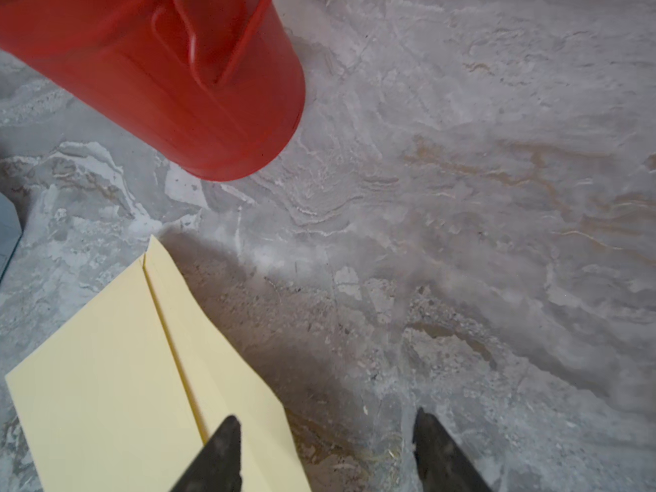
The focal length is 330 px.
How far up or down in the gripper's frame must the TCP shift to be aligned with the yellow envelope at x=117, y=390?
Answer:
down: 6.1 cm
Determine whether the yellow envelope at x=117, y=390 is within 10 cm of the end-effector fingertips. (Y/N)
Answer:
N
